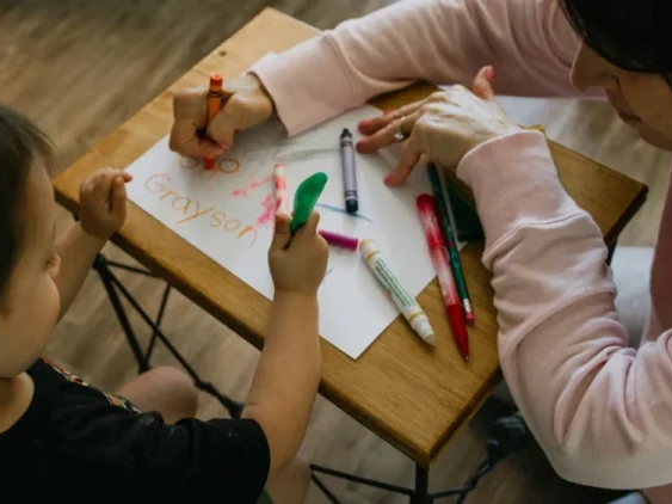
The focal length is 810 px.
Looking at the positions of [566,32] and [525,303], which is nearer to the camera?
[525,303]

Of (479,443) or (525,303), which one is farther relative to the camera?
(479,443)

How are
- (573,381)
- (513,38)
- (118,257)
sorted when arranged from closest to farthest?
(573,381), (513,38), (118,257)

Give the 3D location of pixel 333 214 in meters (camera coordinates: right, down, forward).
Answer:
(0.00, -0.04, 0.84)

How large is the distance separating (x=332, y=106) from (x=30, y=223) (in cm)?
44

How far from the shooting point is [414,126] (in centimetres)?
83

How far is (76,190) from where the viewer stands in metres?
0.86

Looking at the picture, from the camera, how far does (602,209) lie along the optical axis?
0.82m

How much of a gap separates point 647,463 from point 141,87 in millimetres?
1554

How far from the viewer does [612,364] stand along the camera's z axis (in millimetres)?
678

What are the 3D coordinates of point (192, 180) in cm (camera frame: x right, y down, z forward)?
(-16, -8, 88)

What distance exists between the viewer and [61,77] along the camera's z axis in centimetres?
197

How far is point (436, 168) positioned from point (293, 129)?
17cm

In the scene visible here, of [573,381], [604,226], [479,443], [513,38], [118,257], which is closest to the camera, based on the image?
[573,381]

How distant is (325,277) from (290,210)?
0.09 metres

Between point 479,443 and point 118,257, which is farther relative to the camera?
point 118,257

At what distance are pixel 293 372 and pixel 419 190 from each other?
0.26 meters

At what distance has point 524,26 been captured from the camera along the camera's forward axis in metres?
0.95

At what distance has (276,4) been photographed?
6.89ft

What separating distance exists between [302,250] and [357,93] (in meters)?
0.26

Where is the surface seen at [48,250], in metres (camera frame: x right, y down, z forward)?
(-0.22, 0.00, 0.61)

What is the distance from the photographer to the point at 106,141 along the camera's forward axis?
35.8 inches

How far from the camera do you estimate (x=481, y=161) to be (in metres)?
0.79
